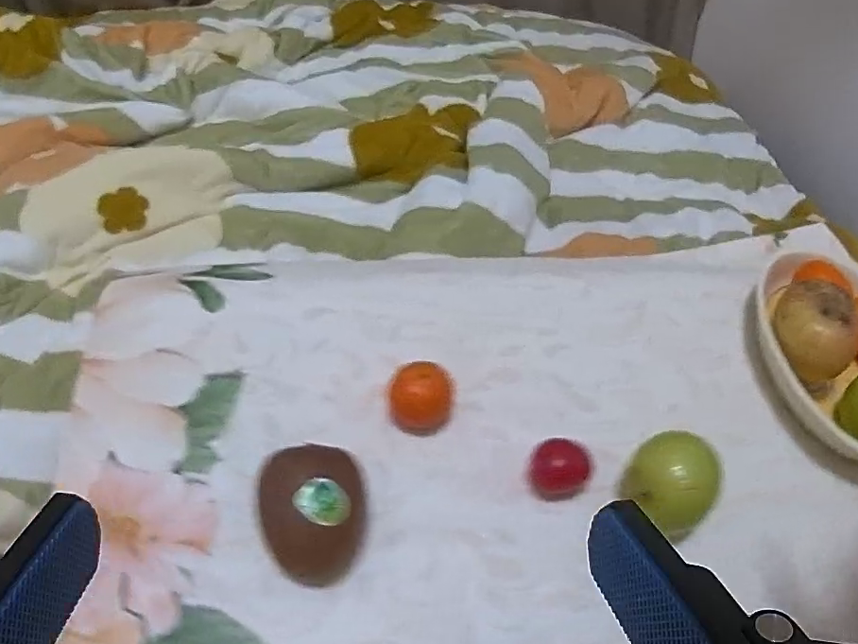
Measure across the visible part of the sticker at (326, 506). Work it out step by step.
Physical size: about 2.5 cm
Edges: (303, 483), (343, 523)
Size in the image = sqrt((343 - 303)^2 + (523 - 483)^2) = 57 px
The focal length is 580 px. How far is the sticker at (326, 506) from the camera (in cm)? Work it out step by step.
Depth = focal length * physical size / size in the image = 580 * 2.5 / 57 = 25.4 cm
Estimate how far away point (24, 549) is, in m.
0.082
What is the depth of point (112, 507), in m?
0.284
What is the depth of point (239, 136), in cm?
78.5
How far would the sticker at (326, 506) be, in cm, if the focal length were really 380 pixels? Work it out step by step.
Depth = focal length * physical size / size in the image = 380 * 2.5 / 57 = 16.7 cm
